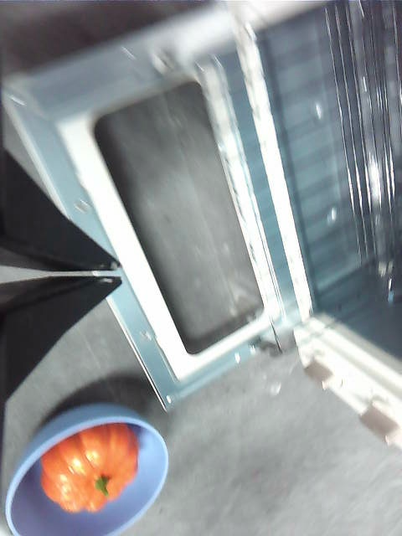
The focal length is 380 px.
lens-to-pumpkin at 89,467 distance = 12.5 in
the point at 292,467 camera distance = 21.4 in
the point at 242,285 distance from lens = 15.8 in
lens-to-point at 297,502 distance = 22.8 in
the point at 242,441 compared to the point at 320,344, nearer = the point at 320,344
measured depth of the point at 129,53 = 9.8 in
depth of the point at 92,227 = 10.9 in
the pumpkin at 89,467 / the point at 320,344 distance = 9.4 in
